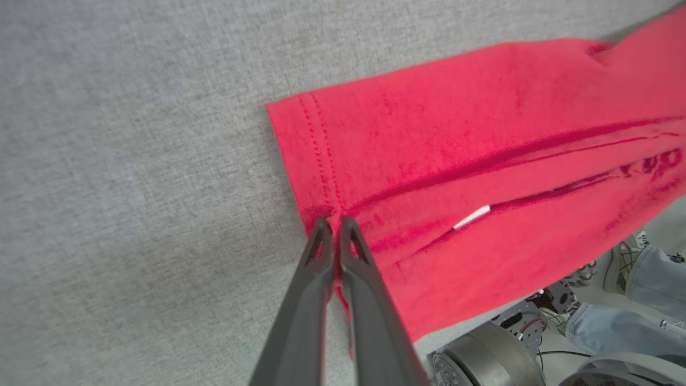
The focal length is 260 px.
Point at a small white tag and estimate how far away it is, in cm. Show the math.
Location: (471, 216)
Endpoints: (452, 228), (490, 206)
Apparent size = √((490 - 452)² + (228 - 206)²) = 44 px
Actual size ≈ 2.3 cm
Distance from the camera = focal length · actual size / apparent size = 260 · 2.3 / 44 = 13.6 cm
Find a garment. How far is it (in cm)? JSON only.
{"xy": [456, 149], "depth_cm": 12.3}
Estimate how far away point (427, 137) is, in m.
0.118
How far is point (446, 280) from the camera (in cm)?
14.0
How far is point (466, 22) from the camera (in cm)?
11.4
